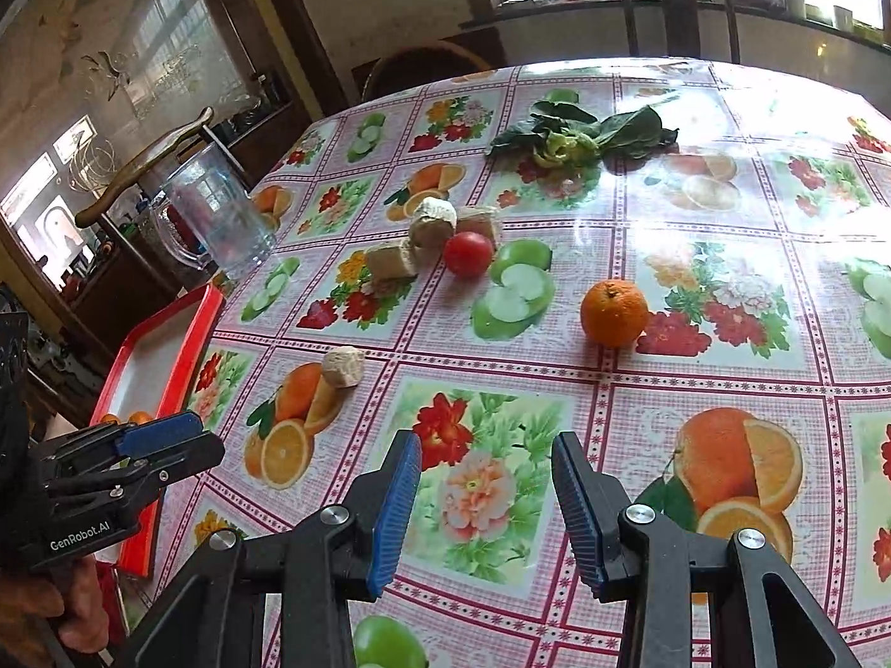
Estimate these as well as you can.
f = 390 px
* **the red tomato at (x=467, y=254) measured width:** 33 mm
* **est. distance the green fruit at (x=386, y=643) to the large orange at (x=713, y=463):** 164 mm
